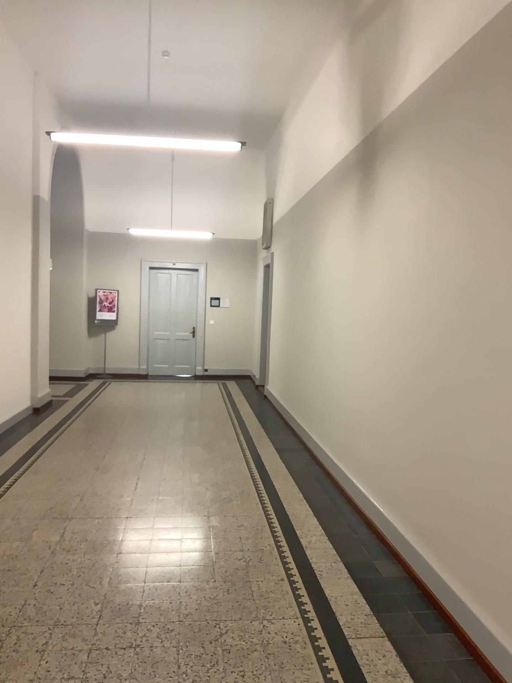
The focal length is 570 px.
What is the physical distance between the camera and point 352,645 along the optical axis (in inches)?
105

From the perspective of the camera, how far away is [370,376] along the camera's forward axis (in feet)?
14.3

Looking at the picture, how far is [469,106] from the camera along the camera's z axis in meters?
2.92

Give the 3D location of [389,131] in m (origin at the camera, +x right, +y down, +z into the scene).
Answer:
(0.97, -1.46, 4.09)

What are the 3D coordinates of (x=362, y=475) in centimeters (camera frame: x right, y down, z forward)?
(85, 111, 450)

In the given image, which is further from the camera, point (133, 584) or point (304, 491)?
point (304, 491)

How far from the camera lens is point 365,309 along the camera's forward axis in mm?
4559

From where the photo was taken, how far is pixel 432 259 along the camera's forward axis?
3.33m

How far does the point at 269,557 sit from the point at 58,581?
124 centimetres

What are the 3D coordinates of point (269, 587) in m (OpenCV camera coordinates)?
(0.08, 1.41, 3.18)

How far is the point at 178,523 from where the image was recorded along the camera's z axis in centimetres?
405

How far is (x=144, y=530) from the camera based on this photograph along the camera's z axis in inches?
153

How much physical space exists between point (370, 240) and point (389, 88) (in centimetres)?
110

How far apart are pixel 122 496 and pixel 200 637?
2025 millimetres

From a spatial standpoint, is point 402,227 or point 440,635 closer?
point 440,635

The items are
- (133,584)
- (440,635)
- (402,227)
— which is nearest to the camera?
(440,635)

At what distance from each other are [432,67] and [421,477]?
96.8 inches

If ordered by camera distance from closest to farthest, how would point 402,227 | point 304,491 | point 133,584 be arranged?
point 133,584 → point 402,227 → point 304,491

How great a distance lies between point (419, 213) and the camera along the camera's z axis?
3.54m

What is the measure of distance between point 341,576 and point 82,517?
1.89m

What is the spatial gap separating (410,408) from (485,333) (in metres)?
0.99

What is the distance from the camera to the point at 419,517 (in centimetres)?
338
